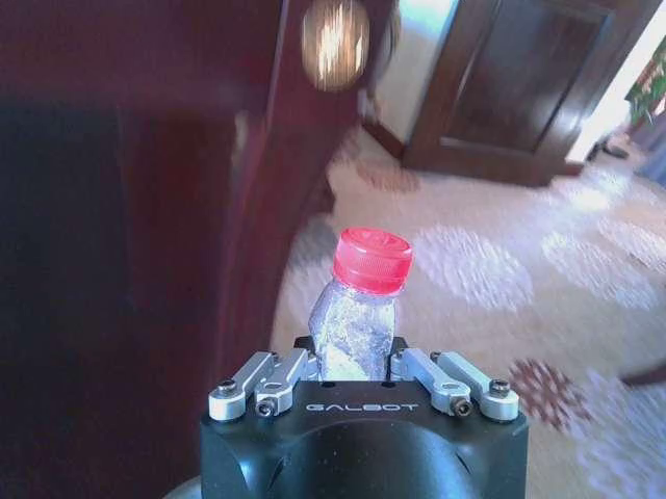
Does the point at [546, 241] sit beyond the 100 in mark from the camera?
no
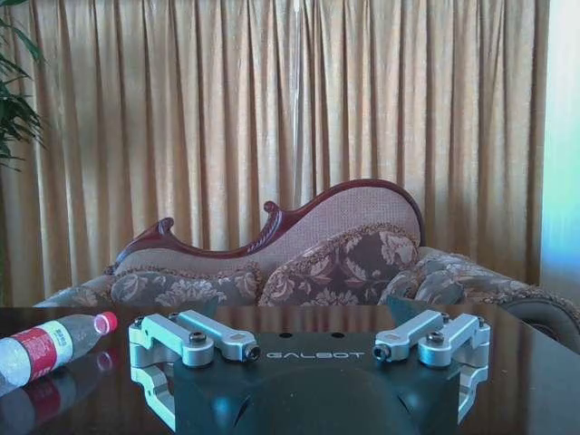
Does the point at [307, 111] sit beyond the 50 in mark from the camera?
yes
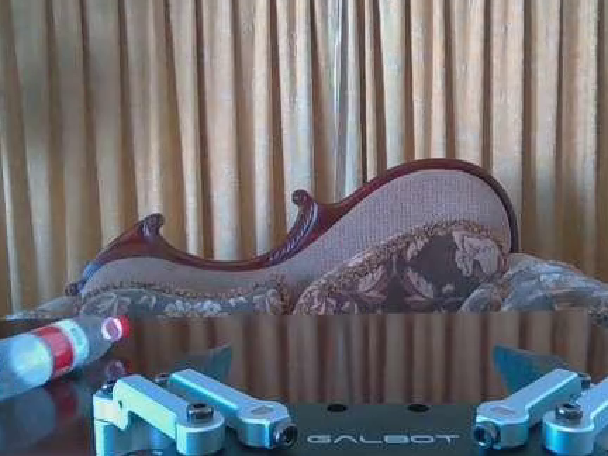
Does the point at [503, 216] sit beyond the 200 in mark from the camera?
no
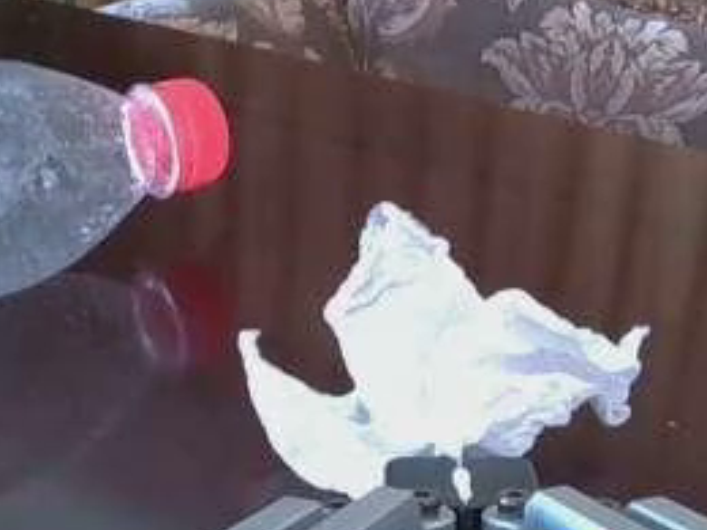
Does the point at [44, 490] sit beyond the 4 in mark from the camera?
yes
